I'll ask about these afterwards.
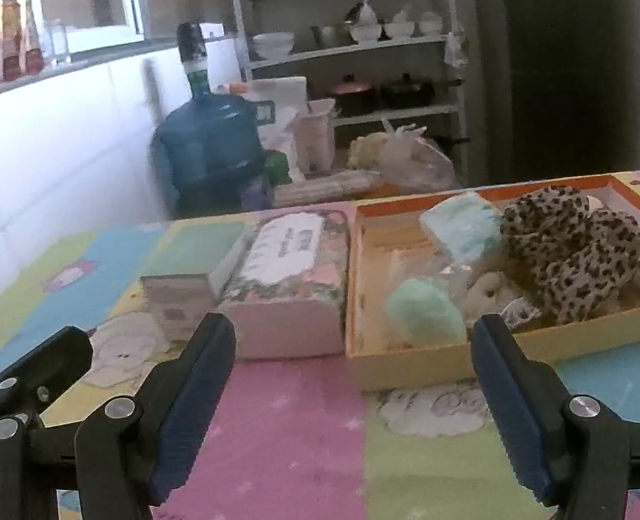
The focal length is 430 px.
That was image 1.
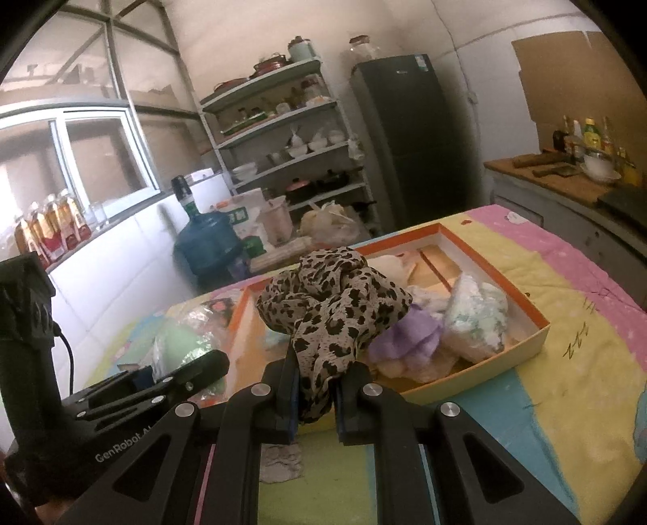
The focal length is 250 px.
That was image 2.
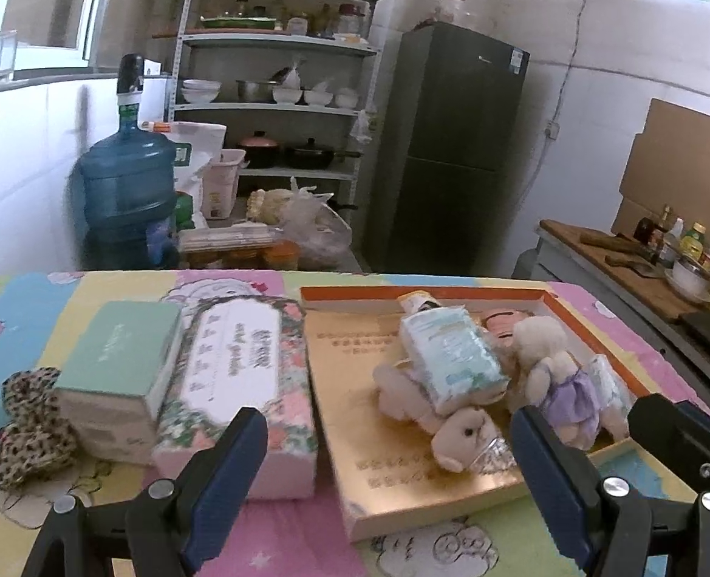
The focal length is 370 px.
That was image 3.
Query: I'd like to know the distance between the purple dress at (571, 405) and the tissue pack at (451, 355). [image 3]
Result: approximately 0.098 meters
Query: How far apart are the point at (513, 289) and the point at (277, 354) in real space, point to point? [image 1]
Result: approximately 0.173 meters
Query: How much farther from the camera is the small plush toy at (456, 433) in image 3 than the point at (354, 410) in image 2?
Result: 0.145 meters
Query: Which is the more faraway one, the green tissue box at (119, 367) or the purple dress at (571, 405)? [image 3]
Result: the purple dress
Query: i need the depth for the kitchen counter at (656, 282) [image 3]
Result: approximately 0.844 meters
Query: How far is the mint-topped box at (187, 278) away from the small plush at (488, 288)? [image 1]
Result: approximately 0.216 meters
